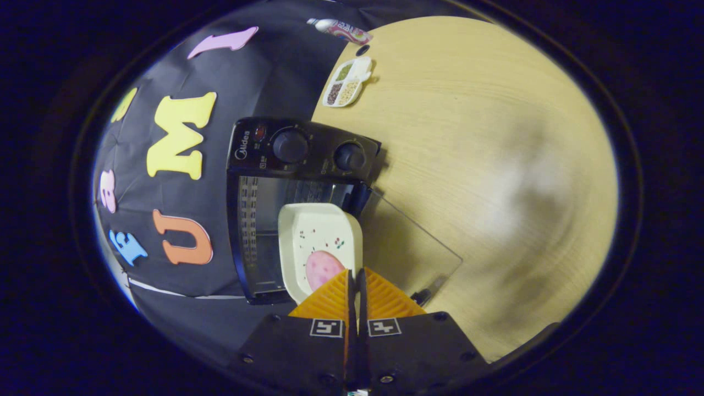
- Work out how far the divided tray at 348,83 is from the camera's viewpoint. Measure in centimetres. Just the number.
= 29.4
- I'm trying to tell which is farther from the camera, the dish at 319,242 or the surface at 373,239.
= surface at 373,239
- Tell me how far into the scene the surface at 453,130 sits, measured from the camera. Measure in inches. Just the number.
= 6.3
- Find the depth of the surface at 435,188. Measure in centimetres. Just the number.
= 18.4
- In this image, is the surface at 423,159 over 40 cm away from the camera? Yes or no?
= no
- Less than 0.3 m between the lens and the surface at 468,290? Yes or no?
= yes
